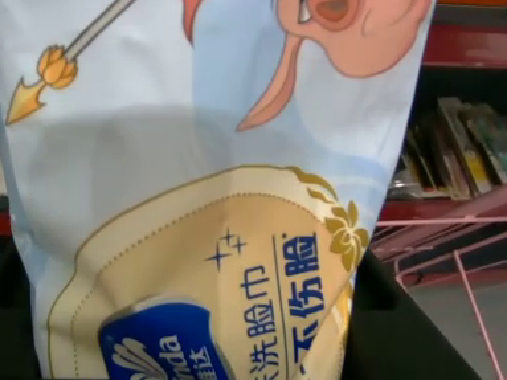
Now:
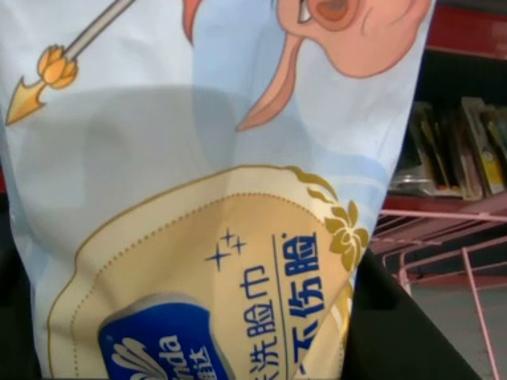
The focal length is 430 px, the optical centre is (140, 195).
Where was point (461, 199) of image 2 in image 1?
[449, 199]
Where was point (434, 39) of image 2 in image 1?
hidden
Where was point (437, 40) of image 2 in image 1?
hidden
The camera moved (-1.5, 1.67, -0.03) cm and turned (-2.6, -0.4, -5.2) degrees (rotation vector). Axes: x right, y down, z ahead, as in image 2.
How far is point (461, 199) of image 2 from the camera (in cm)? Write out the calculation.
Same point in image 1: (449, 199)
Lens distortion: small
With the camera's turn undone = (449, 199) rotated by (2.6, 0.4, 5.2) degrees = (453, 208)
Shift in y = 208 − 199 = 9 px, too small to triangulate
Depth ≈ 81.5 cm
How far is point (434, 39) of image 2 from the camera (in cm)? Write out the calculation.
Same point in image 1: hidden, so can't triangulate
Depth ≈ 41.9 cm
